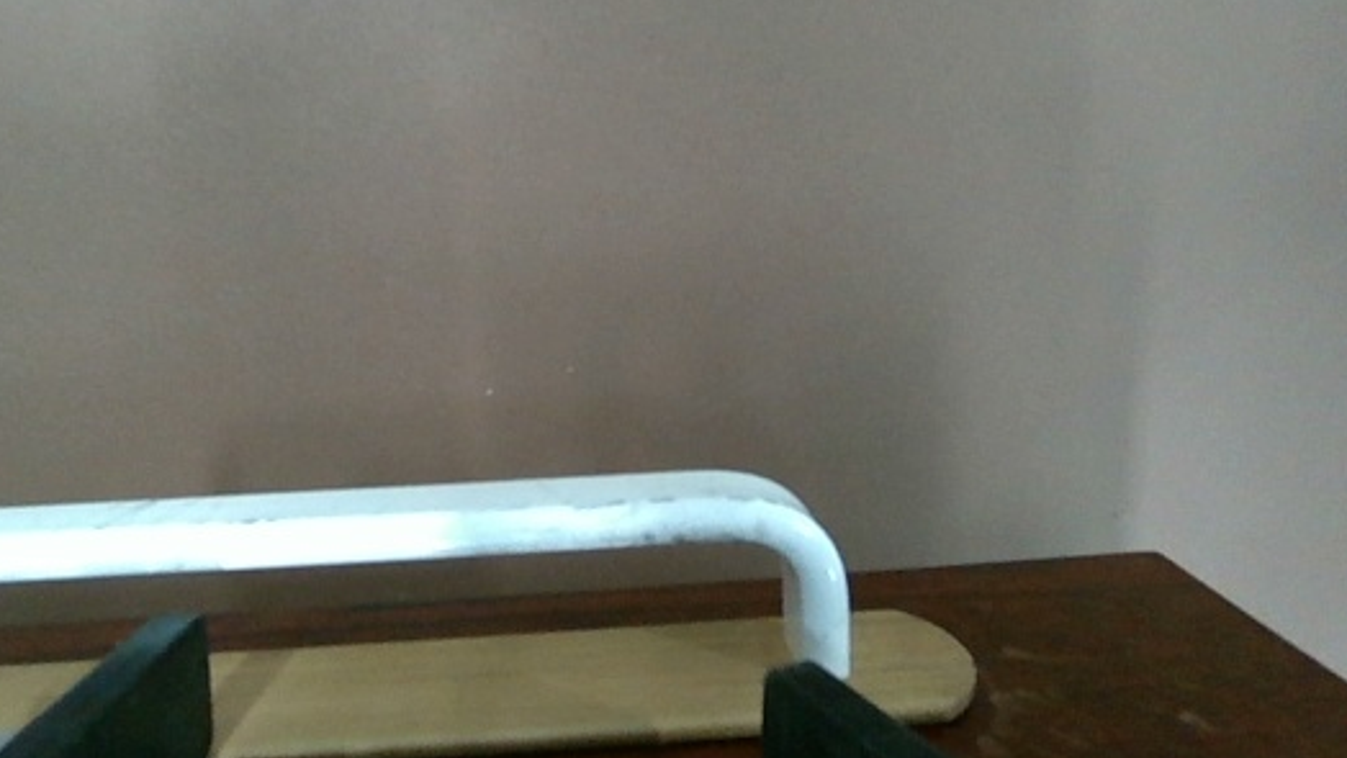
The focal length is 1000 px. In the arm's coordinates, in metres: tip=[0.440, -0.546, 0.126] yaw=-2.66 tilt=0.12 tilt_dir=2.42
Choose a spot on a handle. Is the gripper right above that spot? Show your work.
Handle: pixel (289, 538)
Going straight down, the gripper lands at: (511, 401)
Error right in the picture ≈ -0.033 m
Error up in the picture ≈ 0.024 m, after correcting for the viewing angle (in raw pixels, the point is below the landing spot)
Picture right, in the arm's axes = (cos(yaw), sin(yaw)) = (cos(-2.66), sin(-2.66)) = (-0.886, -0.463)
Picture up, in the arm's axes = (-sin(yaw), cos(yaw)) = (0.463, -0.886)
Move = error right * picture right + error up * picture up = -0.033 * (-0.886, -0.463) + 0.024 * (0.463, -0.886) = (0.040, -0.006) m
Target = tip + move = (0.440, -0.546) + (0.040, -0.006) = (0.480, -0.552) m
Length of the move = sqrt(0.040^2 + (-0.006)^2) = 0.040 m
Lined up (within 0.02 m)? 0.040 >= 0.02, so no
